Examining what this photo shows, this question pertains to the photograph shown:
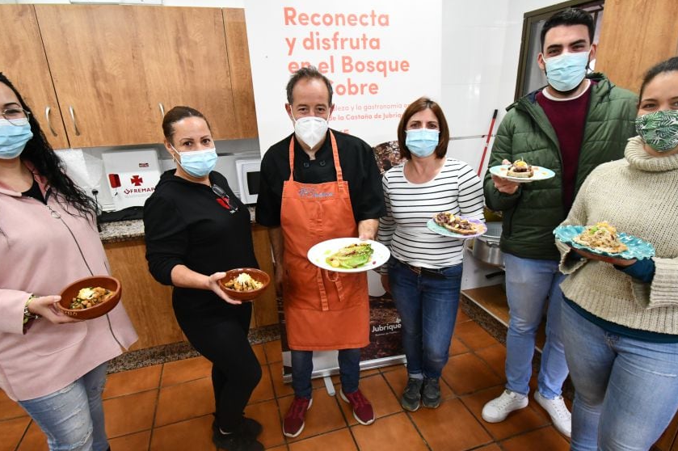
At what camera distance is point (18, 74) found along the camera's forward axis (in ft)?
7.61

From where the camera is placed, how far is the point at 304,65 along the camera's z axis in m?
2.18

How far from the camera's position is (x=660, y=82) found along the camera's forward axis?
1094 millimetres

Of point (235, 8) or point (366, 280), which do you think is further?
point (235, 8)

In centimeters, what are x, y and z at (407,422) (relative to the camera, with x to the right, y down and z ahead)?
(38, 109, 205)

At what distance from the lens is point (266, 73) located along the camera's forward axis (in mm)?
2150

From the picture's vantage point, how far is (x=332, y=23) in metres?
2.19

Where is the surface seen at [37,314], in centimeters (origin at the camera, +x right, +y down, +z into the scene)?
(-88, 26, 111)

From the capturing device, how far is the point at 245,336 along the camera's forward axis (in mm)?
1731

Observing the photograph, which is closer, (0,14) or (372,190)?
(372,190)

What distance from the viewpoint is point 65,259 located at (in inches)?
49.5

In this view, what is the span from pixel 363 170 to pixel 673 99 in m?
1.06

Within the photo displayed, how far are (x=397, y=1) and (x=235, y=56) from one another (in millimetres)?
1072

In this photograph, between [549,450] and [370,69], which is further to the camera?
[370,69]

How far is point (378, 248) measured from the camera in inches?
66.3

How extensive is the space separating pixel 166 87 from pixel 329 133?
140 centimetres

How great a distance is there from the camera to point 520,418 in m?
2.05

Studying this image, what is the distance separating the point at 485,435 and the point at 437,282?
888 mm

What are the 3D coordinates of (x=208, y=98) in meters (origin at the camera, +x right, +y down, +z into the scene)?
(-0.86, -0.83, 2.61)

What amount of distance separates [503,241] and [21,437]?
2.79 metres

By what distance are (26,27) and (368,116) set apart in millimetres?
2004
